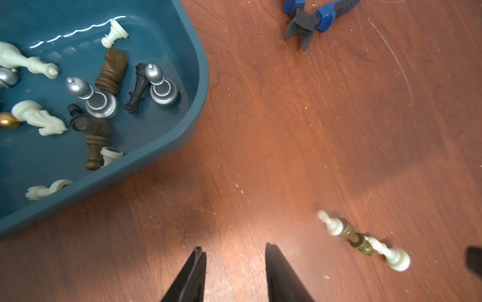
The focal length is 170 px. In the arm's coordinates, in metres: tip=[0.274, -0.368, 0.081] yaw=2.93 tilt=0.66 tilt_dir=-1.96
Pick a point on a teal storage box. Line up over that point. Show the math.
Teal storage box: at (200, 78)
Spot straight below the gripper: (229, 222)
Error right in the picture ≈ -0.024 m
Error up in the picture ≈ 0.097 m
Picture right, in the arm's axes = (cos(yaw), sin(yaw)) = (cos(2.93), sin(2.93)) = (-0.978, 0.210)
Picture up, in the arm's axes = (-sin(yaw), cos(yaw)) = (-0.210, -0.978)
Move = error right × picture right + error up × picture up = -0.024 × (-0.978, 0.210) + 0.097 × (-0.210, -0.978) = (0.003, -0.100) m
Goal = tip + move = (0.274, -0.368) + (0.003, -0.100) = (0.277, -0.468) m
Distance to move = √(0.003² + (-0.100)²) = 0.100 m
Lined up before the move (within 0.02 m)? 0.100 ≥ 0.02, so no
